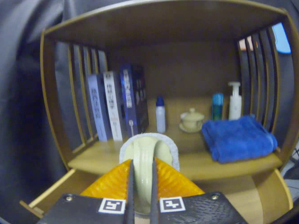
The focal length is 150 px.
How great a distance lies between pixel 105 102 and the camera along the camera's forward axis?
1.490 feet

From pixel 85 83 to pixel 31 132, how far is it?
449 millimetres

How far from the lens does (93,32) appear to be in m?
0.308

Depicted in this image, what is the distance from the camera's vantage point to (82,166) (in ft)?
1.039

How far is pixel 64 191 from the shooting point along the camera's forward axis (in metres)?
0.264

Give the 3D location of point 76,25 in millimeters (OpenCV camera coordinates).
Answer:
(-163, -220, 243)

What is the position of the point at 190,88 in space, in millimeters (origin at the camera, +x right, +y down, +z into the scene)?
(161, -102, 546)

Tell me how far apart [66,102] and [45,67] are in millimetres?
445

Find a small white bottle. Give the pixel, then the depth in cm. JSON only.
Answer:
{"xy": [161, 114], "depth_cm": 49.5}

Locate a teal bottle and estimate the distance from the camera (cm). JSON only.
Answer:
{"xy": [218, 107], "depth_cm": 45.1}

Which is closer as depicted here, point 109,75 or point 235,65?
point 109,75

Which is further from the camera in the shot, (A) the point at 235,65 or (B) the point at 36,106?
(B) the point at 36,106

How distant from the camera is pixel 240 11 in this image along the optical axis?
7.35 inches

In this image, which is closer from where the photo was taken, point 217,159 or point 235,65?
point 217,159

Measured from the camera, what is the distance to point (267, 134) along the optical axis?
27.5 centimetres

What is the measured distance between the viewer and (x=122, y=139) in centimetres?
48.0

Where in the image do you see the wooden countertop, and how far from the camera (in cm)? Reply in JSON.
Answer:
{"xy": [198, 164], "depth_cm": 30.9}

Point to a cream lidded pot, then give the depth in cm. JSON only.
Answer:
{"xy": [192, 120], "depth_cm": 46.2}

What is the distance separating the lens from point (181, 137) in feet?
1.525

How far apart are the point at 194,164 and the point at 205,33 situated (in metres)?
0.433

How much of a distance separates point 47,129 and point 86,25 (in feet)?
2.102

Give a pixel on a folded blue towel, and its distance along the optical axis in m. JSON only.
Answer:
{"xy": [238, 138], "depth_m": 0.301}

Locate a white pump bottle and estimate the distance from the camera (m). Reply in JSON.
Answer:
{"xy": [235, 100], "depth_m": 0.443}
